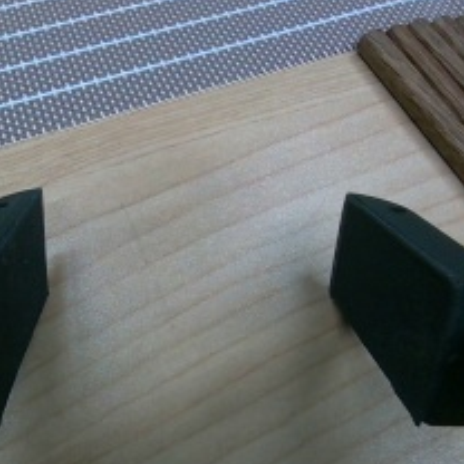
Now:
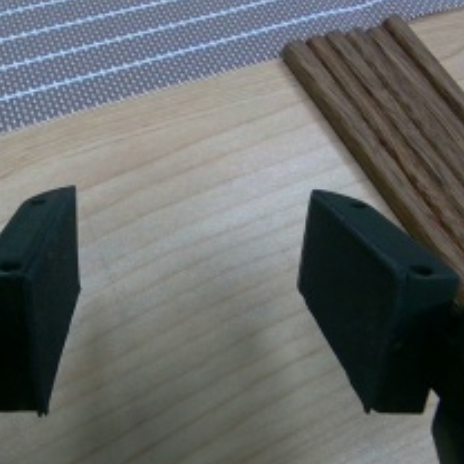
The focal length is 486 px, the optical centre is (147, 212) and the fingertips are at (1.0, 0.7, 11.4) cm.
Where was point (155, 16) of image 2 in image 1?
[207, 4]
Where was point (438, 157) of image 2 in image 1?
out of view
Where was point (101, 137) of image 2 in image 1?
[152, 141]
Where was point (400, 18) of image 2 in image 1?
out of view
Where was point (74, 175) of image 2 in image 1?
[121, 186]
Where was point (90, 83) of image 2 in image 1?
[136, 79]
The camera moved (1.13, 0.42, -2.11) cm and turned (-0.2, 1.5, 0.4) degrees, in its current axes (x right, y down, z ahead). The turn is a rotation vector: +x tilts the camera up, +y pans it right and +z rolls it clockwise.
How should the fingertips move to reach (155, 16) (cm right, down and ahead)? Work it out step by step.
Match in image 1: (207, 4)
Lens distortion: small
Without the rotation = (207, 4) rotated by (0.2, -1.5, -0.4) degrees = (193, 2)
Parallax in x = 193 - 155 = 38 px
Pixels from centre = 193 - 147 = 46 px
Depth = (focal length · move right - pixels from centre · move ahead) / parallax = (486 · 1.13 - 46 · (-2.11)) / 38 = (549.18 - (-97.06)) / 38 = 646.24 / 38 = 17.0 cm
Right of the camera = (x - centre x) · depth / focal length = (155 - 147) · 17.0 / 486 = 0.3 cm
Down from the camera = (y - centre y) · depth / focal length = (16 - 212) · 17.0 / 486 = -6.9 cm
Offset = (right, down, depth) - fingertips = (0.3, -6.9, 17.0) - (1.0, 0.7, 11.4) = (-0.7, -7.6, 5.6) cm
Between the fingers? no
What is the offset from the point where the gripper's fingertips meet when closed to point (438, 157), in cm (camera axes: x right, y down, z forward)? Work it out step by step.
Match in image 1: out of view, so can't triangulate
Estimated depth ≈ 14.0 cm
Right of the camera = (x - centre x) · depth / focal length = (438 - 147) · 14.0 / 486 = 8.4 cm
Down from the camera = (y - centre y) · depth / focal length = (157 - 212) · 14.0 / 486 = -1.6 cm
Offset = (right, down, depth) - fingertips = (8.4, -1.6, 14.0) - (1.0, 0.7, 11.4) = (7.4, -2.3, 2.6) cm
Between the fingers? no
